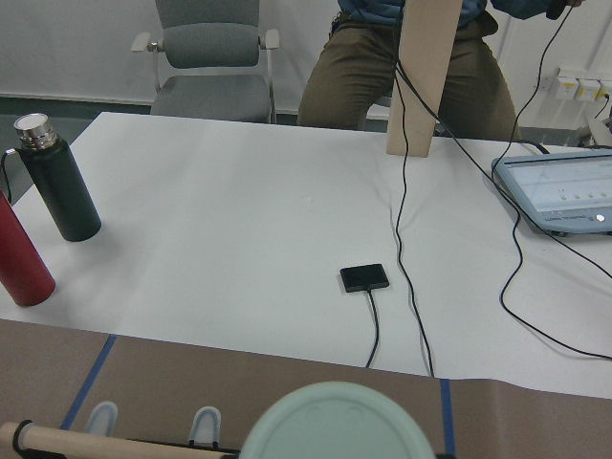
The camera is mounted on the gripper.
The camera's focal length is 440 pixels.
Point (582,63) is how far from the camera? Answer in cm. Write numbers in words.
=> Two hundred nine centimetres
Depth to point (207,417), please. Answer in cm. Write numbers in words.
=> Thirty-two centimetres
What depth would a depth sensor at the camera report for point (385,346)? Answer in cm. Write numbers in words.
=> Sixty-five centimetres
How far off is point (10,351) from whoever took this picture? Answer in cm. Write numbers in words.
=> Fifty-three centimetres
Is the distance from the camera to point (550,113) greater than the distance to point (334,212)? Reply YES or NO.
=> YES
